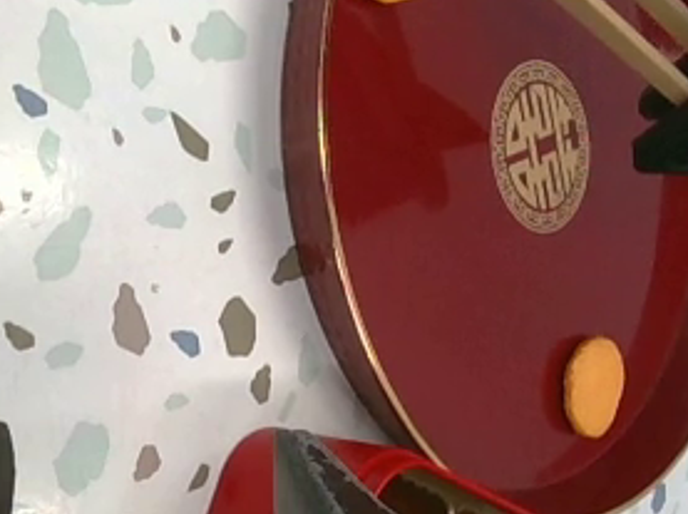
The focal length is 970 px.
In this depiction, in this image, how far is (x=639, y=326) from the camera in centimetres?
47.3

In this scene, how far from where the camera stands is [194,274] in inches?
11.46

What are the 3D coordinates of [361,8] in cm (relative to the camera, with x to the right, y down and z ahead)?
(0.5, -8.5, 33.9)

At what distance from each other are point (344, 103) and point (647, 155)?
113 millimetres

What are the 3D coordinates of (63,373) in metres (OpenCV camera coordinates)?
(-0.077, 0.032, 0.258)

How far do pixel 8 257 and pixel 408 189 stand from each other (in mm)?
157

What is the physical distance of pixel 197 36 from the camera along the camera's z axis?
0.29 m

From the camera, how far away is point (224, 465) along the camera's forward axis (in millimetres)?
296

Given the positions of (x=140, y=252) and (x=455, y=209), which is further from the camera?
(x=455, y=209)

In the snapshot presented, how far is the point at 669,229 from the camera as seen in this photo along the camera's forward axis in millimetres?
495

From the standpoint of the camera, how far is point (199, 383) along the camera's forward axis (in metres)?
0.29

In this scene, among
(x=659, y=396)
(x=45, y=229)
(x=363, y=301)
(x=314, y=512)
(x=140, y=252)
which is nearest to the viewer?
(x=314, y=512)

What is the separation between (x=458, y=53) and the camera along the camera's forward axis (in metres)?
0.38

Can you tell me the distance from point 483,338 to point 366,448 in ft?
0.41

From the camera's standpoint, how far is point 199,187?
0.29 m

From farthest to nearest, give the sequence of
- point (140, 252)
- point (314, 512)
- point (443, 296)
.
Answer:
point (443, 296) > point (140, 252) > point (314, 512)

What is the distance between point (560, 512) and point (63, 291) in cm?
22.6

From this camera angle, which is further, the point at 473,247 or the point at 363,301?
the point at 473,247

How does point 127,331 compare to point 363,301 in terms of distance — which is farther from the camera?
point 363,301

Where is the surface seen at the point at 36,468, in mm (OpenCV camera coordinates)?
(-83, 57, 251)

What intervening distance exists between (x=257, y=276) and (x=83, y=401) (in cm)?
7.3

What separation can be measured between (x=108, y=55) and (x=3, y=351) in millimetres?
89

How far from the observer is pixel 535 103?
0.41 metres
